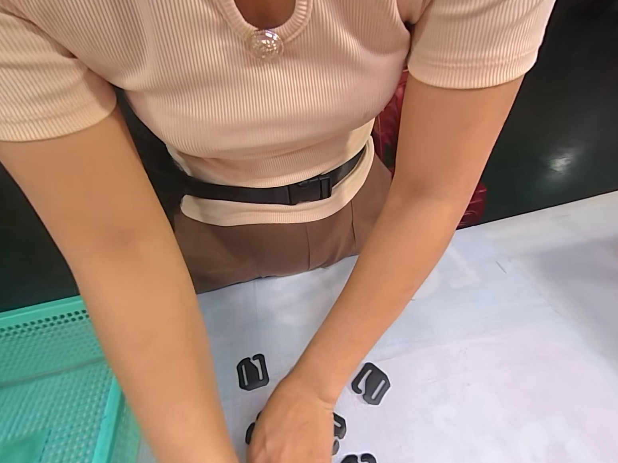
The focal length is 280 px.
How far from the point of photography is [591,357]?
33.6cm

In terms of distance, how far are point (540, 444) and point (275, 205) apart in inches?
14.27

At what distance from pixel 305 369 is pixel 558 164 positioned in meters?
2.696

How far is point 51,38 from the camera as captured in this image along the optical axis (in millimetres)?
149

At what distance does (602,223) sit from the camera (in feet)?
1.581

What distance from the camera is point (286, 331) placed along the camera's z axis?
1.238ft

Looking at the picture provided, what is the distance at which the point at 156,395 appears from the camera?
190 mm

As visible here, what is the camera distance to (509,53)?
16.5cm

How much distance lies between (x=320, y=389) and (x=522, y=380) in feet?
0.794

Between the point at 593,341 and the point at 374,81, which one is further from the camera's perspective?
the point at 593,341

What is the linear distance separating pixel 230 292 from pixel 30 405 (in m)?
0.258

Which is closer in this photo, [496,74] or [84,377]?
[496,74]

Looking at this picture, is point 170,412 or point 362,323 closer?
point 170,412

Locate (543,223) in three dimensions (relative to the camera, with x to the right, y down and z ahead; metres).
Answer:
(0.414, -0.014, 0.501)

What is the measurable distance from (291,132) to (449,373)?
321 mm

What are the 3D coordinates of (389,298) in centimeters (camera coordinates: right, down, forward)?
(6.8, 5.7, 23.9)

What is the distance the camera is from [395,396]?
1.037 feet

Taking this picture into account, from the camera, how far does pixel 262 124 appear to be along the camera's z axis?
202 mm

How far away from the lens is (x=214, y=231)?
349mm

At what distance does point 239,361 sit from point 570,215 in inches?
24.18

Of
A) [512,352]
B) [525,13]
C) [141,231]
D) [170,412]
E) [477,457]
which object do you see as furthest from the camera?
[512,352]

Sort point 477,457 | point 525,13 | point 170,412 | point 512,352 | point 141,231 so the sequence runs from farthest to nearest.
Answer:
1. point 512,352
2. point 477,457
3. point 141,231
4. point 170,412
5. point 525,13

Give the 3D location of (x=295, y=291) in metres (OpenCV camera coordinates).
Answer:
(-0.021, 0.089, 0.422)
